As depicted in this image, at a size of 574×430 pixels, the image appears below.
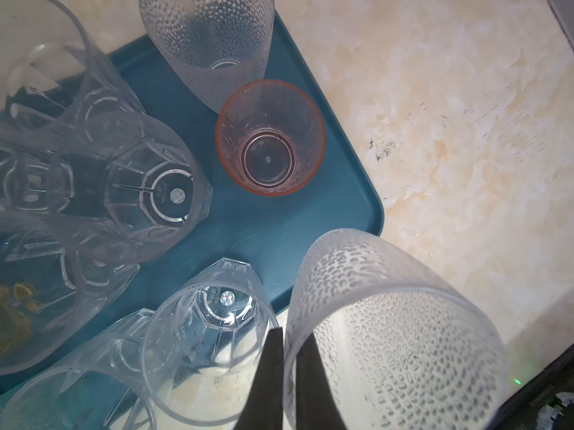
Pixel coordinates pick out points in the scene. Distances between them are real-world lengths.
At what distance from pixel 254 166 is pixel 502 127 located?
28.4 centimetres

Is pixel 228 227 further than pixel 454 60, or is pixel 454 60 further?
pixel 454 60

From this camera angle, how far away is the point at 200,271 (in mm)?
234

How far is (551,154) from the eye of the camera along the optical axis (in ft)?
0.930

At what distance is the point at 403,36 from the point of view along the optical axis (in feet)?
0.844

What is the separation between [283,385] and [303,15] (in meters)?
0.294

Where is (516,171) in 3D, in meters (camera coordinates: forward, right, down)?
(0.278, 0.262, -0.047)

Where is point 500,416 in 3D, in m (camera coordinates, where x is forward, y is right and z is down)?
(0.278, 0.236, 0.209)

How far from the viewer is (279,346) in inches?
3.28

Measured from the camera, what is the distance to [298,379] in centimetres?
7.0

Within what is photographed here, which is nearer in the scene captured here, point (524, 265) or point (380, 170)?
point (380, 170)

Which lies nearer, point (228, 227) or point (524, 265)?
point (228, 227)

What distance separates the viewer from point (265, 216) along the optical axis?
0.789 ft

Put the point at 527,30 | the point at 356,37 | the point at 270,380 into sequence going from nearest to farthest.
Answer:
the point at 270,380
the point at 356,37
the point at 527,30

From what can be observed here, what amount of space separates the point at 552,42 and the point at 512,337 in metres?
0.325

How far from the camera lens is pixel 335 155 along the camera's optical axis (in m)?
0.248

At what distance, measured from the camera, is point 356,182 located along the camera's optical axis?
0.252m

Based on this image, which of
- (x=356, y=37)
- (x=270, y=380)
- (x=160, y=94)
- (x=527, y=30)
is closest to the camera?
(x=270, y=380)

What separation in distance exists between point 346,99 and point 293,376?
0.802 feet

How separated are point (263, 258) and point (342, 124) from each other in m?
0.152

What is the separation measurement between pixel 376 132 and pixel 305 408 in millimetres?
249

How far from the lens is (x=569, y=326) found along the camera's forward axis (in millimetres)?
290

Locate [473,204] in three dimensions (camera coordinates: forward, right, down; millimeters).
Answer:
(272, 207, -11)
